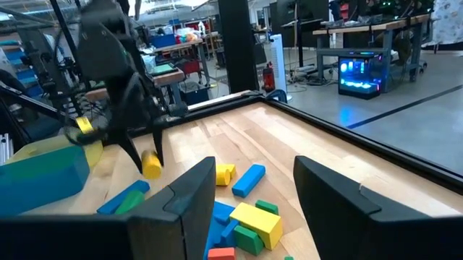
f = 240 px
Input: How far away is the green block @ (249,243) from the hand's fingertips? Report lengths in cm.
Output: 20.3 cm
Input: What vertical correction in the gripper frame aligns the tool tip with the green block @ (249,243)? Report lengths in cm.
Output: down by 16.6 cm
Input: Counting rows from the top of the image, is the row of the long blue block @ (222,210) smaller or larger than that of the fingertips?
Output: larger
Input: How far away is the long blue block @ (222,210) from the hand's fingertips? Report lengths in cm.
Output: 25.0 cm
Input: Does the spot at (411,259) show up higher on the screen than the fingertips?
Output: no
